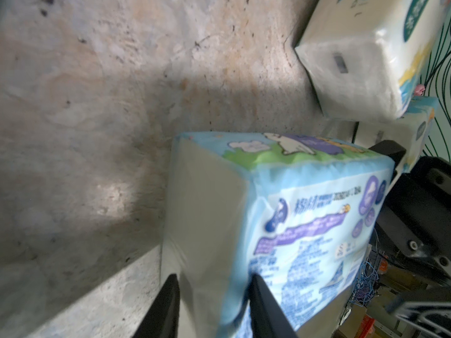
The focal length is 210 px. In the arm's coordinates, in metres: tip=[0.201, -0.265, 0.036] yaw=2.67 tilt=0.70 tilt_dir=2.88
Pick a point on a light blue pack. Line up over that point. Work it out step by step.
Light blue pack: pixel (275, 201)
Going straight down, the gripper lands at: (211, 280)
Error right in the picture ≈ 0.014 m
Error up in the picture ≈ 0.041 m
Picture right, in the arm's axes = (cos(yaw), sin(yaw)) = (cos(2.67), sin(2.67)) = (-0.891, 0.454)
Picture up, in the arm's axes = (-sin(yaw), cos(yaw)) = (-0.454, -0.891)
Move = error right × picture right + error up × picture up = 0.014 × (-0.891, 0.454) + 0.041 × (-0.454, -0.891) = (-0.031, -0.030) m
Target = tip + move = (0.201, -0.265) + (-0.031, -0.030) = (0.170, -0.295) m
Length of the move = √((-0.031)² + (-0.030)²) = 0.043 m
Lined up to begin with (within 0.02 m)? 0.043 ≥ 0.02, so no
